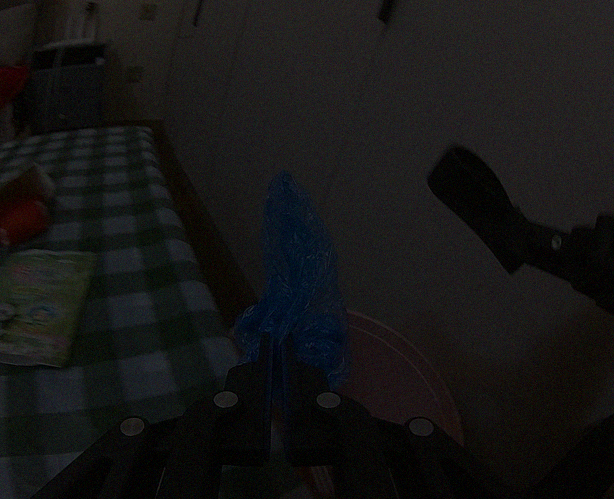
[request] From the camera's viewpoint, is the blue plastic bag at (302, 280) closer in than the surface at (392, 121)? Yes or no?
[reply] Yes
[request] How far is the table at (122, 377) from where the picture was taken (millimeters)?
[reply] 146
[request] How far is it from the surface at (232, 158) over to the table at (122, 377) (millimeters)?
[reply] 579
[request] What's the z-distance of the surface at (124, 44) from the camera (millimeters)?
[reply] 986
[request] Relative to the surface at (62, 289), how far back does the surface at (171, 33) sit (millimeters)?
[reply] 915
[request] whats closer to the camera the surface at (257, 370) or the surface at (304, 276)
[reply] surface at (257, 370)
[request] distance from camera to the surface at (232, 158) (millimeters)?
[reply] 645
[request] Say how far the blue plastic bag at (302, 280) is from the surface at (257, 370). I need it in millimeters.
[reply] 50
